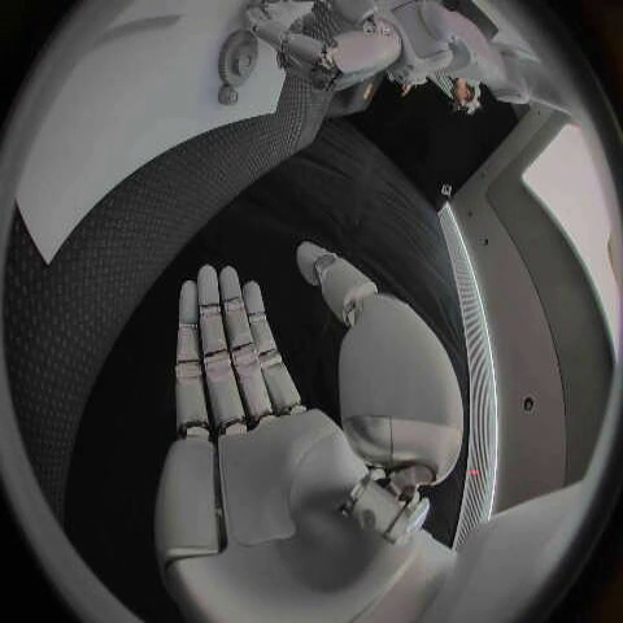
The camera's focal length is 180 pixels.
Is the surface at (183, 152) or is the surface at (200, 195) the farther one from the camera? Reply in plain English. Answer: Between the surface at (183, 152) and the surface at (200, 195), the greater distance from the camera belongs to the surface at (200, 195).
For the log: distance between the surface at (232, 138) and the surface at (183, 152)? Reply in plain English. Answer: Taking depth into account, the surface at (232, 138) and the surface at (183, 152) are 102 mm apart.
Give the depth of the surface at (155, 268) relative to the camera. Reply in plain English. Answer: From the viewpoint of this photo, the surface at (155, 268) is 193 mm away.
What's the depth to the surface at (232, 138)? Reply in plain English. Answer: The surface at (232, 138) lies at roughly 212 mm from the camera.
